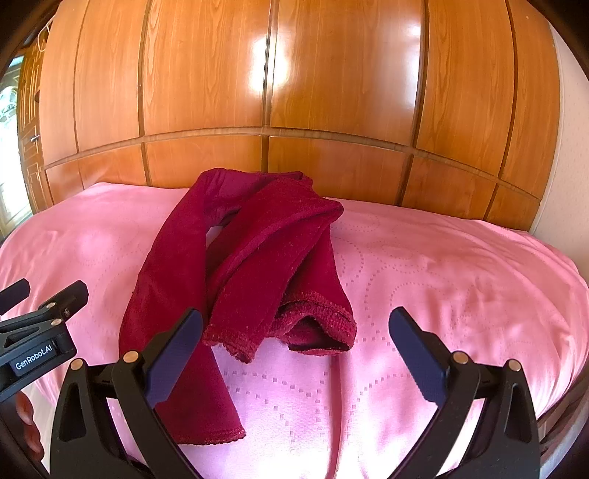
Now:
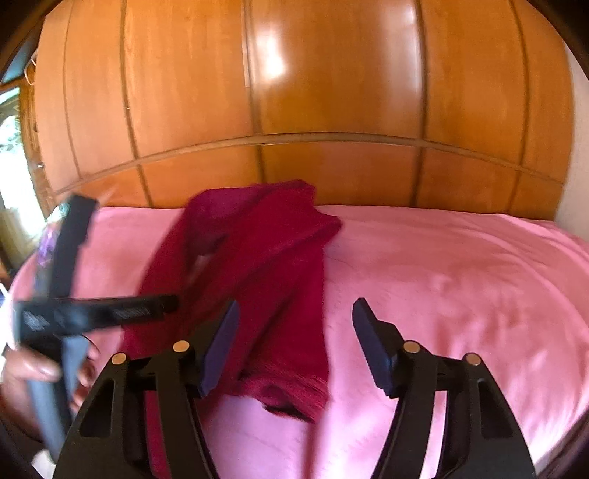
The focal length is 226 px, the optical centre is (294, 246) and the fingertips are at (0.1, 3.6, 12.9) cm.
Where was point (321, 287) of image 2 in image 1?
[332, 255]
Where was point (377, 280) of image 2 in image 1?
[375, 255]
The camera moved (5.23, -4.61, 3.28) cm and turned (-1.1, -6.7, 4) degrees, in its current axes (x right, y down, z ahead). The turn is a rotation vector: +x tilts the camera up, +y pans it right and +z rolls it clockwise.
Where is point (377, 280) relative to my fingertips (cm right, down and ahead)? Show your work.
Same point in image 1: (375, 255)
Lens distortion: small
Corrected for the turn = (375, 255) rotated by (1.1, 6.7, -4) degrees = (407, 244)
Shift in y = 244 - 280 = -36 px
Pixels from centre = 244 - 246 = -2 px
Depth = (focal length · move down - pixels from centre · move ahead) / shift = (226 · (-4.61) - (-2) · 3.28) / (-36) = (-1041.86 - (-6.56)) / (-36) = -1035.3 / (-36) = 28.8 cm
Right of the camera ≈ 11.3 cm
Down from the camera ≈ 4.5 cm
From the fingertips = (right, down, depth) - fingertips = (11.3, 4.5, 28.8) - (0.1, 3.6, 12.9) = (11.2, 0.9, 15.9) cm
Would the fingertips close on that exact spot? no
